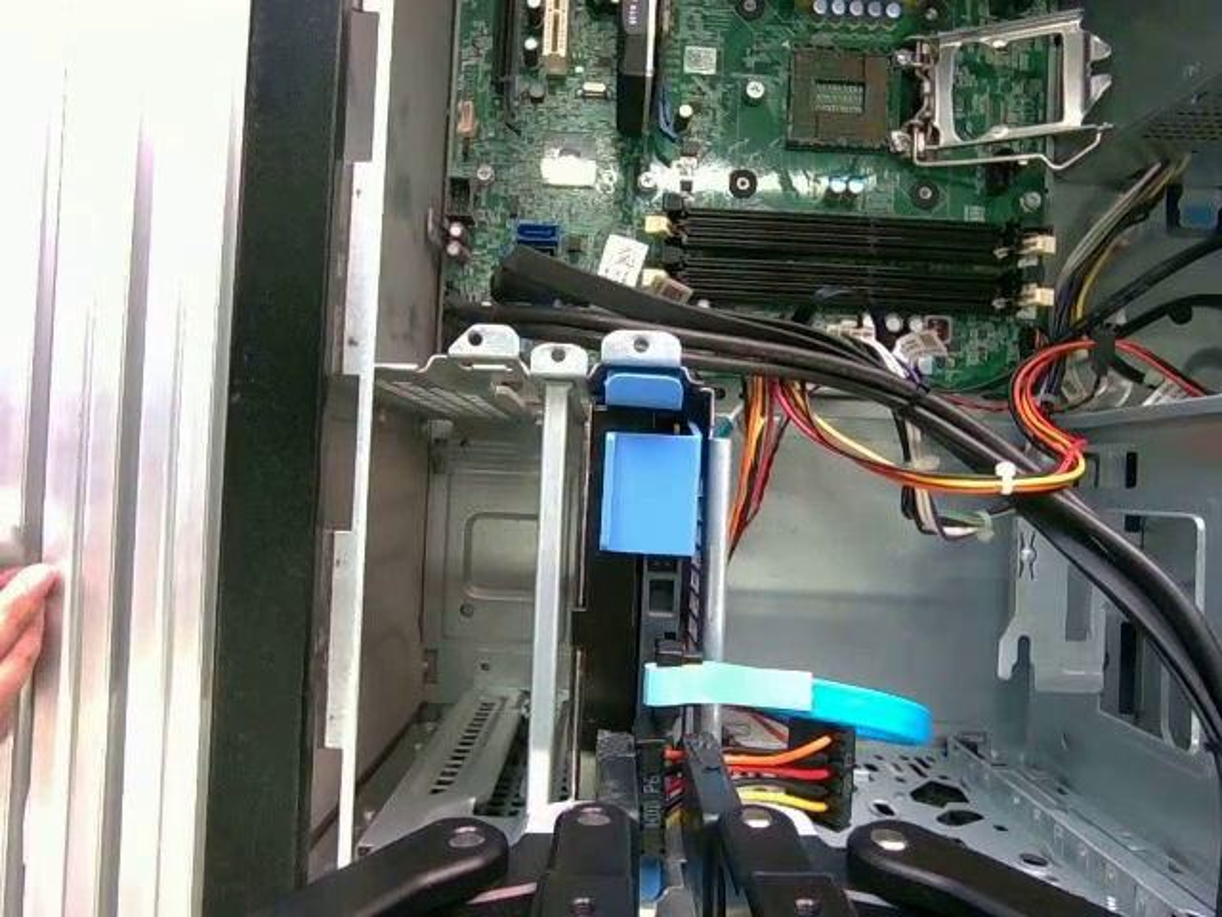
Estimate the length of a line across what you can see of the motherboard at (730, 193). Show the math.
True span ≈ 24.2 cm
Opposite edges: (449, 193), (1043, 193)
Span in pixels = 1043 − 449 = 594 px
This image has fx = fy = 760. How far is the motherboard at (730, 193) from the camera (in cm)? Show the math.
Distance = focal length × true span ÷ span in pixels = 760 × 24.2 ÷ 594 = 31.0 cm
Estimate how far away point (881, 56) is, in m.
0.305
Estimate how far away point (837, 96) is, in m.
0.307
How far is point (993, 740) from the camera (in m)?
0.318
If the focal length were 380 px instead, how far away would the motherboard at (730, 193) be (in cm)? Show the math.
Distance = focal length × true span ÷ span in pixels = 380 × 24.2 ÷ 594 = 15.5 cm
